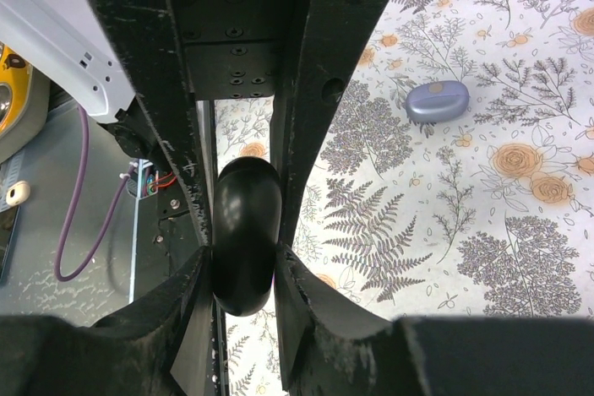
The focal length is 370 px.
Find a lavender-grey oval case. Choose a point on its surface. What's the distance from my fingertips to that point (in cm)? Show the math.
Where the fingertips would meet: at (243, 251), depth ~ 14.9 cm
Lavender-grey oval case: at (437, 101), depth ~ 39.6 cm
Ahead = object depth - fingertip depth = 39.6 - 14.9 = 24.7 cm
Right of the fingertips ~ 21.0 cm
Down from the fingertips ~ -13.3 cm
Straight-line distance = sqrt(ahead**2 + right**2 + down**2) = sqrt(24.7**2 + 21.0**2 + (-13.3)**2) = 35.0 cm
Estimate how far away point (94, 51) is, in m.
0.391
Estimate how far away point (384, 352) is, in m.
0.036
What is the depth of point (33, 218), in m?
0.689
